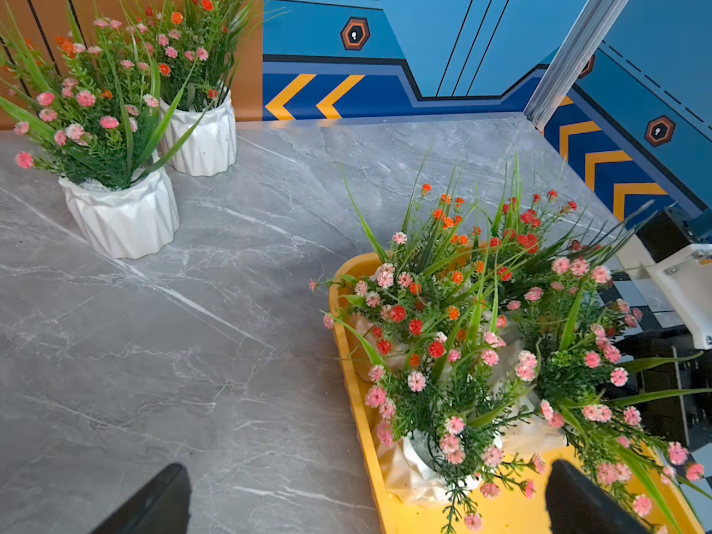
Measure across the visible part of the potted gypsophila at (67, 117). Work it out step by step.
Real size ~ 13.7 cm
Edge pixels: (18, 165), (142, 47)
Size in pixels = sqrt((142 - 18)**2 + (165 - 47)**2) = 171 px
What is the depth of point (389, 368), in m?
0.23
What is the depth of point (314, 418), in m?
0.34
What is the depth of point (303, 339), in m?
0.38
